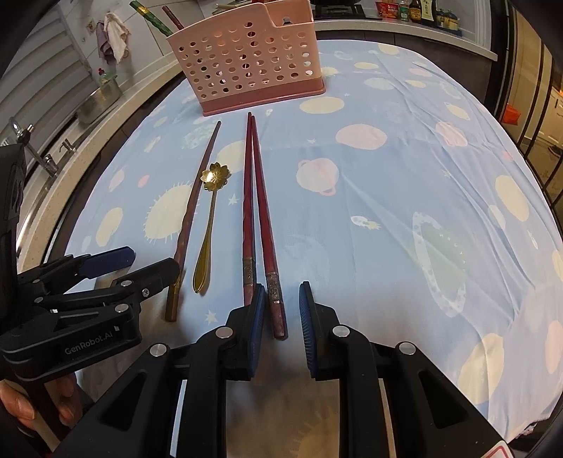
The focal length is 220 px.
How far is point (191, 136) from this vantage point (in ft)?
0.819

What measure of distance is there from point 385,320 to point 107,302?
0.488 ft

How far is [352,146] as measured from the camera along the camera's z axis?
0.578 feet

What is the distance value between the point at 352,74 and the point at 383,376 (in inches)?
14.81

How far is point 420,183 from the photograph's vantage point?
0.143 meters

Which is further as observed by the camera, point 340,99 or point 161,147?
point 161,147

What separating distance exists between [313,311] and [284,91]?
272 mm

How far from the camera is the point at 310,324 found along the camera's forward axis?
0.285 feet

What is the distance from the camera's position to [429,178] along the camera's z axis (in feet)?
0.470

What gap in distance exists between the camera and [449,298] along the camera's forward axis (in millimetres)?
100

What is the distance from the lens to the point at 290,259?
0.451 ft

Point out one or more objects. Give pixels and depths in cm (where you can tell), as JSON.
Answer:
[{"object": "red chopstick", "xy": [172, 17]}, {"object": "pink perforated utensil holder", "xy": [246, 59], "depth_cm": 20.0}, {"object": "gold flower-bowl spoon", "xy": [208, 225], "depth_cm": 16.7}, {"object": "brown chopstick", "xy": [191, 211], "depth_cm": 17.8}]

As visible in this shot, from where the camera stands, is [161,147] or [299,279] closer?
[299,279]

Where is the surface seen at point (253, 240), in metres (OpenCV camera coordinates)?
(-0.020, 0.003, 0.149)

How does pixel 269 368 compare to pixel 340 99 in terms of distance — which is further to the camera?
pixel 340 99

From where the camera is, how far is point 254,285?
0.132 metres

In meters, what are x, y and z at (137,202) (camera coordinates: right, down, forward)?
(-0.169, -0.040, 0.210)

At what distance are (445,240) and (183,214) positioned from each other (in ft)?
0.687
